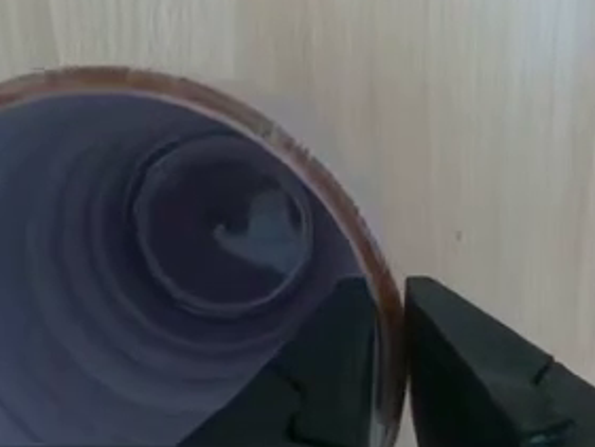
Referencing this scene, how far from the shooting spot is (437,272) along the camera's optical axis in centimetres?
35.2

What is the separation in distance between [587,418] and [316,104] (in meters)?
0.287

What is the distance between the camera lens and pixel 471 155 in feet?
1.109

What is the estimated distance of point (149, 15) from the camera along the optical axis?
0.335 m

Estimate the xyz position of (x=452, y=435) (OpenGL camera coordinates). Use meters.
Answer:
(0.019, -0.026, -0.084)

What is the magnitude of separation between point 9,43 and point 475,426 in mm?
332

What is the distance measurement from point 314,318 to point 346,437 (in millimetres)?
26

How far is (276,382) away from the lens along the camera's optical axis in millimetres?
71

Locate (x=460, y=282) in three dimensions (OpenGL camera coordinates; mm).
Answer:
(84, -30, -353)

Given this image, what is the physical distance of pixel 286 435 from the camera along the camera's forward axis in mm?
61

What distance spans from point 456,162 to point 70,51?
0.200 m

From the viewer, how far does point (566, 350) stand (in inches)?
14.02

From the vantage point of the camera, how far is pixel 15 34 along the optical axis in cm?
34.1

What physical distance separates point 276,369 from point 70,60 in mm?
305

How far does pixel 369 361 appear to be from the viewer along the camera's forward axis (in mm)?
85

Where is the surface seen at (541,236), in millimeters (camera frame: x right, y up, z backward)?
(123, -6, -344)

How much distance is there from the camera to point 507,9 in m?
0.322
